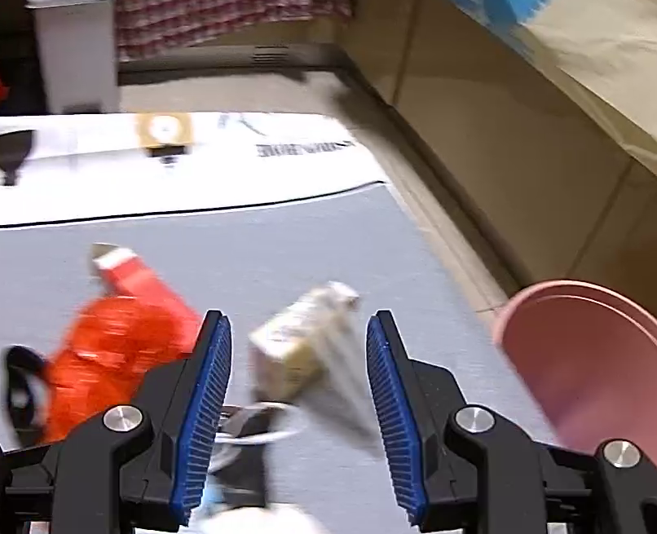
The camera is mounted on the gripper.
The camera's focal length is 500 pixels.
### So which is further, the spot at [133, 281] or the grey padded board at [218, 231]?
grey padded board at [218, 231]

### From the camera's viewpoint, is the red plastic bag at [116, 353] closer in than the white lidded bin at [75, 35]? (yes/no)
yes

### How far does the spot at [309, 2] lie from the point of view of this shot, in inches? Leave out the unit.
44.7

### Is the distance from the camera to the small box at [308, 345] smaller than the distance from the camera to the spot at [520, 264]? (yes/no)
yes

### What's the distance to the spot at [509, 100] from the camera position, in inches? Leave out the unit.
29.1

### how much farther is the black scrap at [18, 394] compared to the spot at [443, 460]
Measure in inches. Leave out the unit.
7.2

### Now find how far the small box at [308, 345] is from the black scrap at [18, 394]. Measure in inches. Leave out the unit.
7.1

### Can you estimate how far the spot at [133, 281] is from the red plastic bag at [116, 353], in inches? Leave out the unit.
4.1

